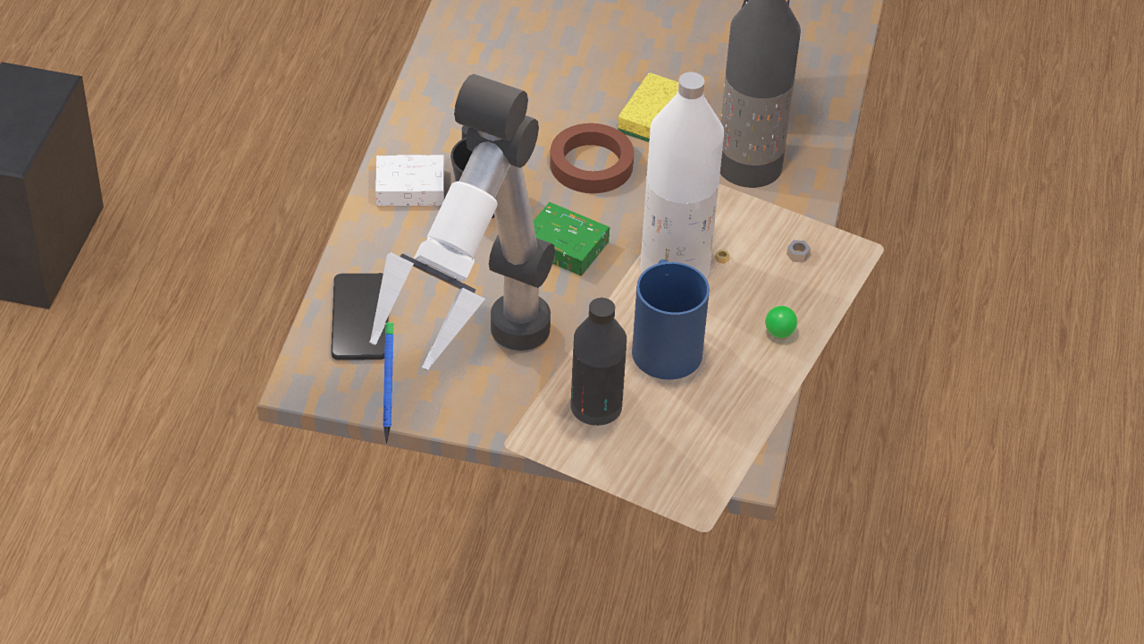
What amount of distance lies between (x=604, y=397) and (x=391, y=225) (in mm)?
426

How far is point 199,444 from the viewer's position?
3.723m

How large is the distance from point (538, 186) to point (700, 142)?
35.6 cm

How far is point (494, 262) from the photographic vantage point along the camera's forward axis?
8.930 ft

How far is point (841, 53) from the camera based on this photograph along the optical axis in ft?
10.526

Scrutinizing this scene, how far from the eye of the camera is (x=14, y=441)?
3716 millimetres

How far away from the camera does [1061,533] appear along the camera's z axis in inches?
143.78

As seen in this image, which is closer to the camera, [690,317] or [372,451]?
[690,317]

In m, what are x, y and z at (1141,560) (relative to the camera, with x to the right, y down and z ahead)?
(0.896, 0.374, 3.620)

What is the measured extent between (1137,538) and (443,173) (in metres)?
1.363

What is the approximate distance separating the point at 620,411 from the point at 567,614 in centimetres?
84.9

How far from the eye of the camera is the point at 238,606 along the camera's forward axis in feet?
11.504

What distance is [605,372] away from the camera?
2.660 m

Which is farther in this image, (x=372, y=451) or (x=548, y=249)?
(x=372, y=451)

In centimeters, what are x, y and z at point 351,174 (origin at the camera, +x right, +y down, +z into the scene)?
(-39.9, -26.6, 416.6)

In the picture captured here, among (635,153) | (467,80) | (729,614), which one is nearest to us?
(467,80)

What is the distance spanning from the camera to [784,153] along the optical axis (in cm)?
301.5

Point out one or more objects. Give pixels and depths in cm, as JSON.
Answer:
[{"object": "box", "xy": [571, 237], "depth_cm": 290.3}]
